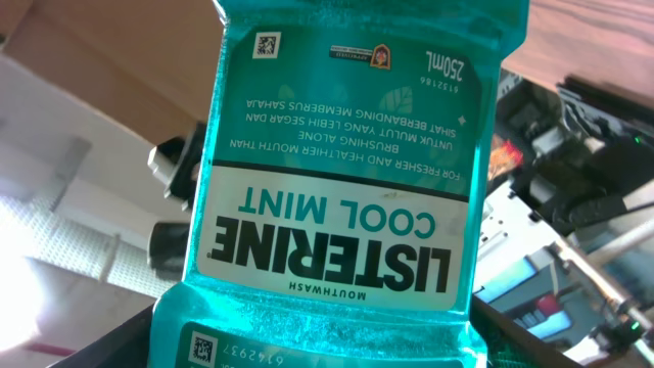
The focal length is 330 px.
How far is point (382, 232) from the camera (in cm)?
7.3
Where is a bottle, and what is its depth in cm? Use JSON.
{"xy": [325, 285], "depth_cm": 7.2}
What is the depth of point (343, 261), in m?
0.072
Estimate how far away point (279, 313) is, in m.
0.071
